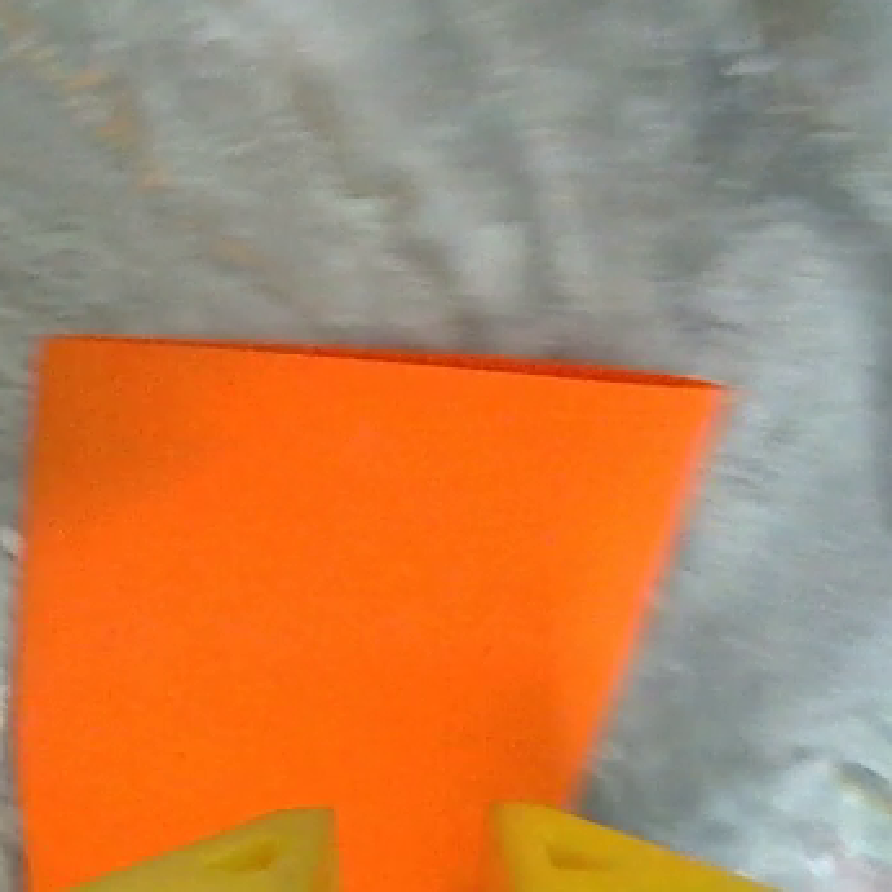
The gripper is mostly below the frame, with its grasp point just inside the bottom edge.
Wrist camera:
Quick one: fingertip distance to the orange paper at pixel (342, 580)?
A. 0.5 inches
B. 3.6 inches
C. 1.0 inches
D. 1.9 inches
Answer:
D
